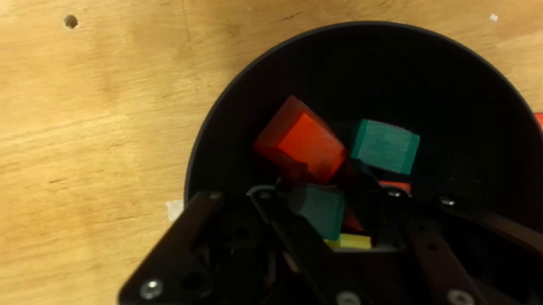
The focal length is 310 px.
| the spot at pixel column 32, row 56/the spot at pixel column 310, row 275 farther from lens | the spot at pixel column 32, row 56 |
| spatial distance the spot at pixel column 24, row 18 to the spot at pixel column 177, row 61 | 4.5 inches |
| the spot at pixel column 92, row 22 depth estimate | 8.5 inches |
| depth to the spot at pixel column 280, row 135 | 6.4 inches |
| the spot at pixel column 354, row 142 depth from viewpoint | 7.1 inches |
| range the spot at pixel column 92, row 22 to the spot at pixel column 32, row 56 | 1.9 inches |
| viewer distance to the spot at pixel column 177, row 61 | 8.4 inches |
